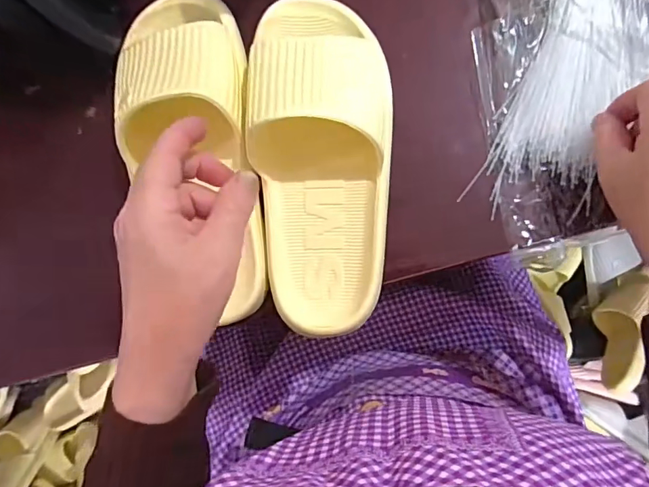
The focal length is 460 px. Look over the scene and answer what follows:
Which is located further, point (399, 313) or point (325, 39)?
point (399, 313)

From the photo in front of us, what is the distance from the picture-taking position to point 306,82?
306 mm

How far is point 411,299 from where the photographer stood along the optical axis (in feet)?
1.728

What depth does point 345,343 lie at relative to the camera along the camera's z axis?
1.748 ft

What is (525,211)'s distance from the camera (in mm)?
339

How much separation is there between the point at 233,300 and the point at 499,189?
21.0 cm

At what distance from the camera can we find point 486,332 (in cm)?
50.0

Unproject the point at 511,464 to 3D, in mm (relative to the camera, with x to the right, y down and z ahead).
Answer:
(78, 92, 193)

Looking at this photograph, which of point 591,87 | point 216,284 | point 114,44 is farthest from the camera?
point 114,44

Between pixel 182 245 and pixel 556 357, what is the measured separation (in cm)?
40.4

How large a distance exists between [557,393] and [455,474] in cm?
32.0

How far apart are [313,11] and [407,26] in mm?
78

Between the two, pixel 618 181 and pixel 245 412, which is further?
pixel 245 412

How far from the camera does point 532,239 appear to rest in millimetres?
338

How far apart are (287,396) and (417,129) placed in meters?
0.314

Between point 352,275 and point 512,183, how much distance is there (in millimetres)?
139

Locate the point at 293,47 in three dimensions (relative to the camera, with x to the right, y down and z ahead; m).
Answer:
(-0.022, -0.139, 0.326)

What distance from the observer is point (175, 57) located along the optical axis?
32.5cm

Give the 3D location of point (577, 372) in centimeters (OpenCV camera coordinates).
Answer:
(53.1, 27.0, 95.3)

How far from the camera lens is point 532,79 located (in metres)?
0.336

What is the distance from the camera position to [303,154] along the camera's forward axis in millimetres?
322

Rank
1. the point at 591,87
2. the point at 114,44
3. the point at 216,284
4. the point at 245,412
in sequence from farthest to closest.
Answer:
1. the point at 245,412
2. the point at 114,44
3. the point at 591,87
4. the point at 216,284

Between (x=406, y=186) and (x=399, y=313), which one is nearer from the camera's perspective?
(x=406, y=186)
